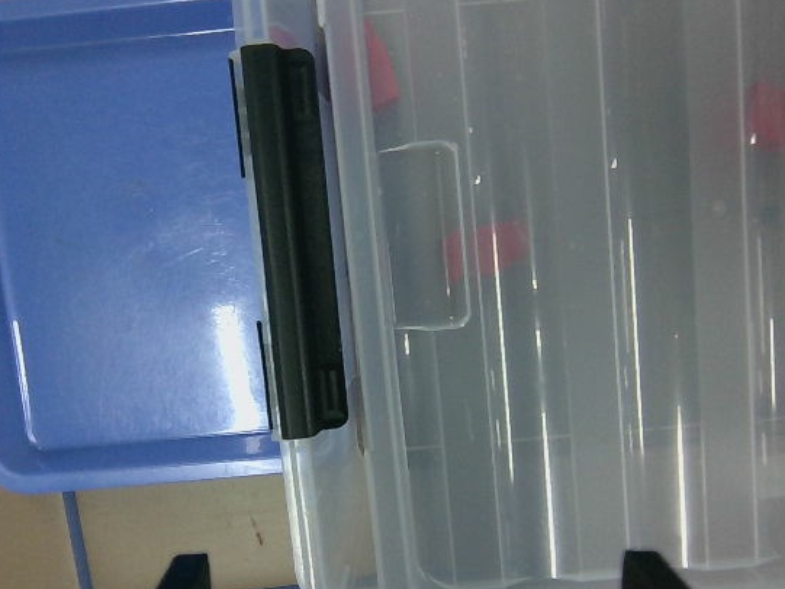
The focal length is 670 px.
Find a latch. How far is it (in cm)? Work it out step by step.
Location: (295, 242)
Edge pixels: (270, 42), (310, 437)
Size in the image = sqrt((310 - 270)^2 + (437 - 42)^2) = 397 px
Real size: about 17.9 cm
Distance from the camera = focal length * real size / size in the image = 670 * 17.9 / 397 = 30.2 cm
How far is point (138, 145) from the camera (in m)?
0.471
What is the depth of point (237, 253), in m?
0.479
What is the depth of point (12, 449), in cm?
48.3
